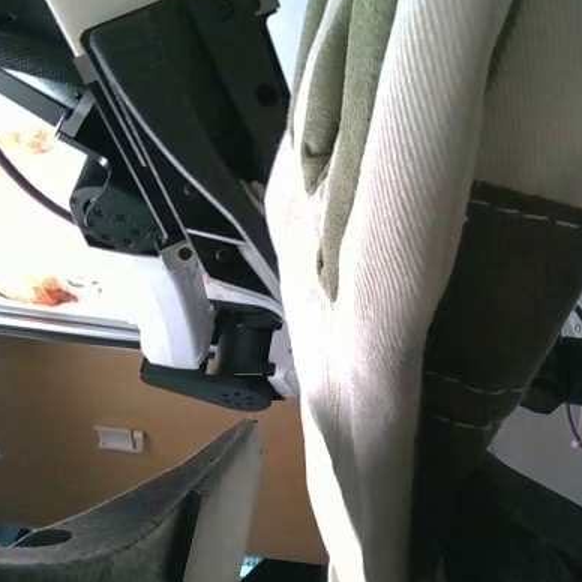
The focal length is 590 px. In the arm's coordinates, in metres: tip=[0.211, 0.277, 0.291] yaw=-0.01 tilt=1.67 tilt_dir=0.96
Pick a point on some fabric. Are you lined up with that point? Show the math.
Fabric: pixel (405, 90)
Going straight down, the gripper lands: right of the image
Offset right in the image ≈ 0.071 m (as if seen from straight overhead; perspective puts the point's pixel left of the landing spot)
Offset up in the image ≈ -0.061 m
Image right, in the arm's axes = (cos(yaw), sin(yaw)) = (cos(-0.01), sin(-0.01)) = (1.000, -0.010)
Image up, in the arm's axes = (-sin(yaw), cos(yaw)) = (0.010, 1.000)
Move = offset right * image right + offset up * image up = 0.071 * (1.000, -0.010) + (-0.061) * (0.010, 1.000) = (0.070, -0.062) m
Goal = tip + move = (0.211, 0.277) + (0.070, -0.062) = (0.281, 0.215) m
Length of the move = sqrt(0.070^2 + (-0.062)^2) = 0.094 m
Lined up (within 0.02 m)? 0.094 >= 0.02, so no
